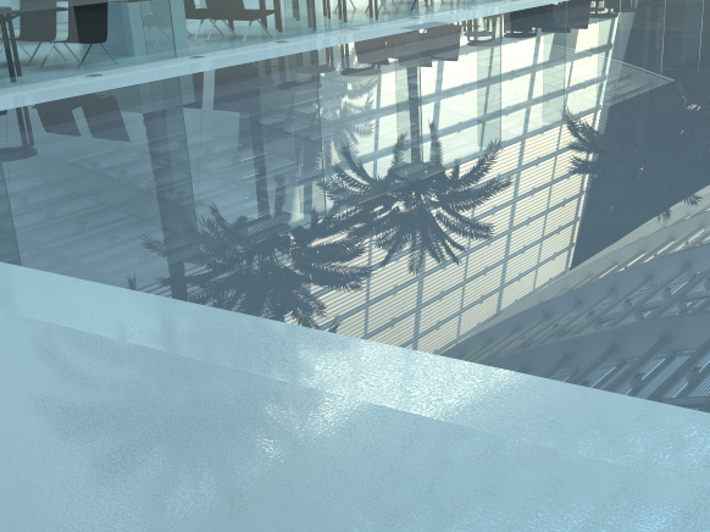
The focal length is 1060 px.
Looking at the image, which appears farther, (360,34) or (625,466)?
(360,34)

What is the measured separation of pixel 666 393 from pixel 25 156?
621cm

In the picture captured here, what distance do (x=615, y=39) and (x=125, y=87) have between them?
6438 mm

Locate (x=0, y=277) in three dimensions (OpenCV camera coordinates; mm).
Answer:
(-1806, 69, 5562)

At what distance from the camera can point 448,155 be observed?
7.93m

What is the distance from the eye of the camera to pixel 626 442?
3421mm

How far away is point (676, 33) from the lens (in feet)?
48.3

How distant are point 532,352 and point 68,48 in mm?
9743

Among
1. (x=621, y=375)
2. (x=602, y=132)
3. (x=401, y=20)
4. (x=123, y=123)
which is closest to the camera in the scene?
(x=621, y=375)

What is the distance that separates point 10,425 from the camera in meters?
3.76

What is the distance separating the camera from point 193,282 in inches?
211

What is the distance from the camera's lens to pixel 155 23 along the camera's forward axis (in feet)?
45.0

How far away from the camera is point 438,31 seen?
53.6 feet

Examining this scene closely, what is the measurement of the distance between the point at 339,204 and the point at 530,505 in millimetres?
3880

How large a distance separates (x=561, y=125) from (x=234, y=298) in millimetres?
4582

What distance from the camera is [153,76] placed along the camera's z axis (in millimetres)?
12763

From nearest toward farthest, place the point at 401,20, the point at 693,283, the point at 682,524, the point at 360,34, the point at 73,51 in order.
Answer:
the point at 682,524
the point at 693,283
the point at 73,51
the point at 360,34
the point at 401,20

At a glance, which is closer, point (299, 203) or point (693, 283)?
point (693, 283)

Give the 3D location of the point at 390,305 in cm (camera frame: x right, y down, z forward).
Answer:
(17, 18, 488)

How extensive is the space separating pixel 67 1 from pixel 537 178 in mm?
7473

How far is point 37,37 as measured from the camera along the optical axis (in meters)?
12.4

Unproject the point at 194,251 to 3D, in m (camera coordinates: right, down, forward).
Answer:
(-0.87, -0.07, 5.87)

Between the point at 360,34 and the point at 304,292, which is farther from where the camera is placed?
the point at 360,34
